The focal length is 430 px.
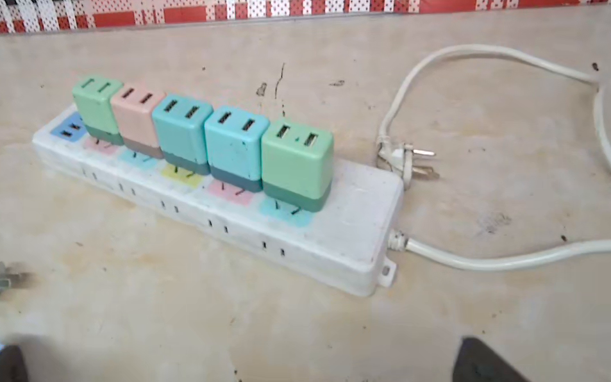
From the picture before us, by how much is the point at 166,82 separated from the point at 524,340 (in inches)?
14.69

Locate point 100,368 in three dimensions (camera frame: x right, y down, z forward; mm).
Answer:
(-119, 95, 247)

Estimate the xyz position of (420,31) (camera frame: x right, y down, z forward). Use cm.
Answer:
(12.9, -17.3, 50.8)

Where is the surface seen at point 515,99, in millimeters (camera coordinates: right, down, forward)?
(181, -80, 414)

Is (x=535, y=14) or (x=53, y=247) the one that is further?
(x=535, y=14)

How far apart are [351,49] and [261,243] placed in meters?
0.282

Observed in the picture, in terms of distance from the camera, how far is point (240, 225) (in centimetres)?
28.3

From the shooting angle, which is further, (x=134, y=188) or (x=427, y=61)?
(x=427, y=61)

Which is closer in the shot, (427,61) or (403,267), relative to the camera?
(403,267)

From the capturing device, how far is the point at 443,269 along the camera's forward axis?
296 millimetres

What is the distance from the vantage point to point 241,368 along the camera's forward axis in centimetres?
25.0

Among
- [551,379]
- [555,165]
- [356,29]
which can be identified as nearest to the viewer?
[551,379]

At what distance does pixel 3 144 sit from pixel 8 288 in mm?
174

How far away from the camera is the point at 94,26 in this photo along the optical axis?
24.05 inches

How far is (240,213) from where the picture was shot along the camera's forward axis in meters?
0.284

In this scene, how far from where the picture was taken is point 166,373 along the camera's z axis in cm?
24.6

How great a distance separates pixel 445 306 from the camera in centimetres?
27.9

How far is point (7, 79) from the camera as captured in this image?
1.532 feet

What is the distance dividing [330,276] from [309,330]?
0.103ft

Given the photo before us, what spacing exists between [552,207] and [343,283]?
6.27 inches

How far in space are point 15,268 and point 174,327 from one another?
0.133 meters

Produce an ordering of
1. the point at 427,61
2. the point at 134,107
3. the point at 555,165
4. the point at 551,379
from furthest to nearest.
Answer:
the point at 427,61 → the point at 555,165 → the point at 134,107 → the point at 551,379

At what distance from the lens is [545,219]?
0.323 meters
